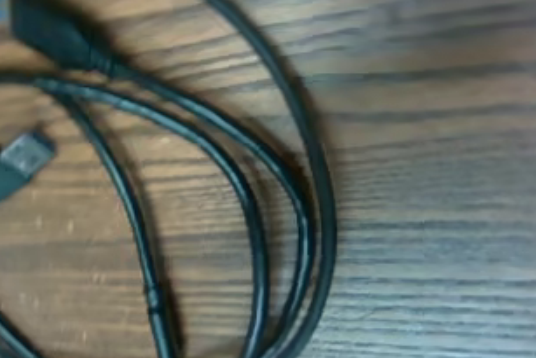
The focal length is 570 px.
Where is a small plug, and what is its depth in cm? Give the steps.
Location: (48, 23)
Edges: (39, 52), (69, 5)
Apparent size = sqrt((69 - 39)**2 + (52 - 5)**2) = 56 px
Physical size ~ 1.6 cm
Distance from the camera = focal length * physical size / apparent size = 570 * 1.6 / 56 = 16.3 cm
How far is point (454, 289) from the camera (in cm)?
15.0
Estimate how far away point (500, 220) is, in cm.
14.0
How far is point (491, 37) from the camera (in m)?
0.13
